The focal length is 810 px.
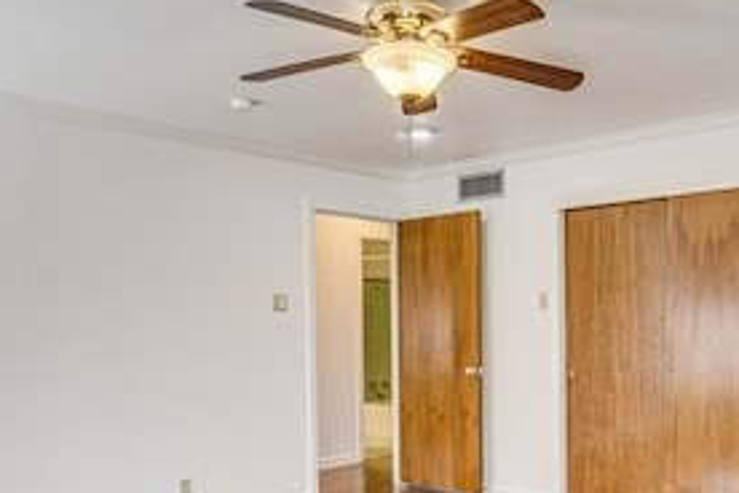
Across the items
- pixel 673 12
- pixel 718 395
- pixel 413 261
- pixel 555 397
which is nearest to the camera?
pixel 673 12

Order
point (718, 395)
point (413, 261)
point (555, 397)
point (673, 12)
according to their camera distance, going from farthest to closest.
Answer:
point (413, 261), point (555, 397), point (718, 395), point (673, 12)

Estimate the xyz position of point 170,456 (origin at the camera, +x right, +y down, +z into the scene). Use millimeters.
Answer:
(-1191, 1297, 5051)

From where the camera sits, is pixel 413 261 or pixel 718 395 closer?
pixel 718 395

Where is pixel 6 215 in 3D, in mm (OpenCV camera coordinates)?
(-1849, -123, 4636)

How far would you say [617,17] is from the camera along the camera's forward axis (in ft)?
10.6

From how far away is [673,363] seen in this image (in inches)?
189

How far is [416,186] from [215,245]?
181cm

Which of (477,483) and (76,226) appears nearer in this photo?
(76,226)

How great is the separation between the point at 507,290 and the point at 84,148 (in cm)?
281

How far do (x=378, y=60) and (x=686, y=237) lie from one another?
270cm

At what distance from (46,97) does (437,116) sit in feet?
6.71

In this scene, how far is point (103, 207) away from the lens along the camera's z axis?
497 centimetres

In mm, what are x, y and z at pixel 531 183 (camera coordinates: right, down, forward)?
(1150, -426, 5690)

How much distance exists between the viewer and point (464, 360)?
19.2 feet

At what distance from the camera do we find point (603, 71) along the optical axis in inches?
152

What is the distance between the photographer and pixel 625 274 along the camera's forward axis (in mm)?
5114

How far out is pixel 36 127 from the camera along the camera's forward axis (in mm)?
4776

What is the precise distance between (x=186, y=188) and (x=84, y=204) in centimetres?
63

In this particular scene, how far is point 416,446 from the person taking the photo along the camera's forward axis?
6195 mm

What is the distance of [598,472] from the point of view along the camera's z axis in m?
5.16

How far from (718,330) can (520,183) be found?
180 centimetres
